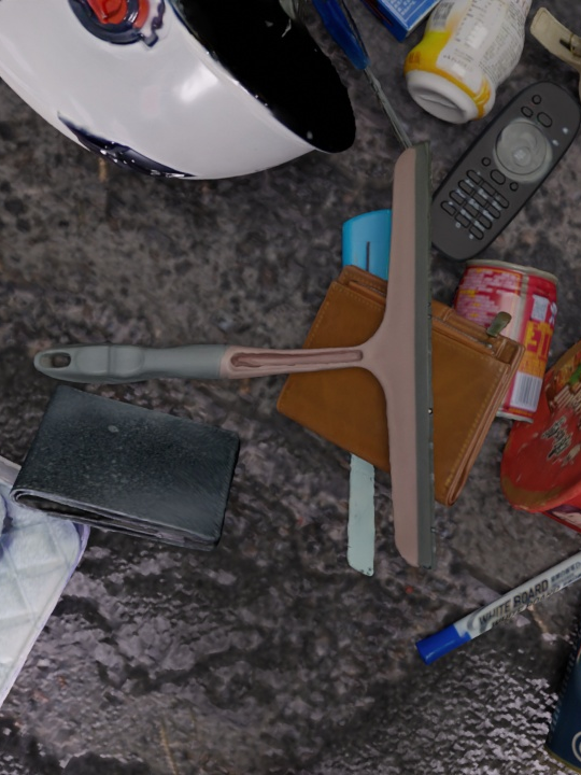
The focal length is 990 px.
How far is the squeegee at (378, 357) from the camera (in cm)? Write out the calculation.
Opposite edges: (418, 143), (418, 566)
Actual size across the line of sight: about 25.5 cm
Size in pixels = 566 - 143 = 423 px
Distance from the camera = focal length * actual size / size in pixels = 990 * 25.5 / 423 = 59.7 cm
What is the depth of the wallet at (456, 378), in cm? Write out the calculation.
Opposite edges: (306, 335), (493, 422)
Actual size across the line of sight: about 12.5 cm
Size in pixels = sqrt((493 - 306)^2 + (422 - 335)^2) = 206 px
Distance from the camera = focal length * actual size / size in pixels = 990 * 12.5 / 206 = 60.1 cm
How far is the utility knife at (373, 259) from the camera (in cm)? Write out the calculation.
Opposite edges: (366, 212), (364, 574)
Actual size across the line of sight: about 23.4 cm
Size in pixels = sqrt((366 - 364)^2 + (574 - 212)^2) = 362 px
Distance from the camera = focal length * actual size / size in pixels = 990 * 23.4 / 362 = 64.0 cm
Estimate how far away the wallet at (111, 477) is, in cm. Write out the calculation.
Opposite edges: (30, 446), (228, 502)
Actual size across the line of sight: about 12.2 cm
Size in pixels = sqrt((228 - 30)^2 + (502 - 446)^2) = 206 px
Distance from the camera = focal length * actual size / size in pixels = 990 * 12.2 / 206 = 58.6 cm
